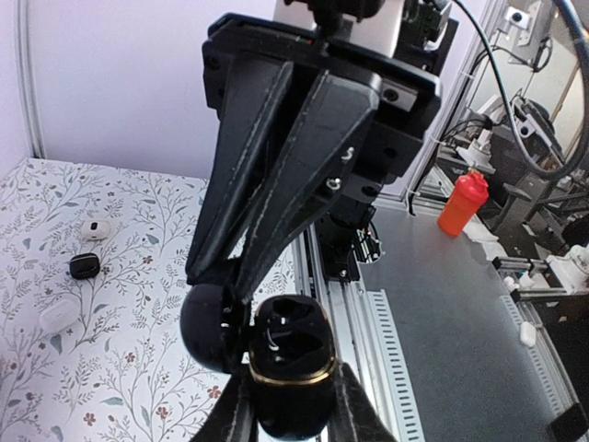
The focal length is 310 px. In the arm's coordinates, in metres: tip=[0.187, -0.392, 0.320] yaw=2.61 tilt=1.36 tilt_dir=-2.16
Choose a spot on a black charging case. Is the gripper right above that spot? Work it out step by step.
Black charging case: at (293, 340)
Going straight down, the gripper lands at: (292, 375)
Offset right in the picture ≈ -0.004 m
Offset up in the picture ≈ 0.003 m
Picture right, in the arm's axes = (cos(yaw), sin(yaw)) = (cos(2.61), sin(2.61)) = (-0.862, 0.507)
Picture up, in the arm's axes = (-sin(yaw), cos(yaw)) = (-0.507, -0.862)
Move = offset right * picture right + offset up * picture up = -0.004 * (-0.862, 0.507) + 0.003 * (-0.507, -0.862) = (0.002, -0.005) m
New position = tip + move = (0.187, -0.392) + (0.002, -0.005) = (0.189, -0.397) m
Distance to move = sqrt(0.002^2 + (-0.005)^2) = 0.005 m
Lined up (within 0.02 m)? 0.005 < 0.02, so yes
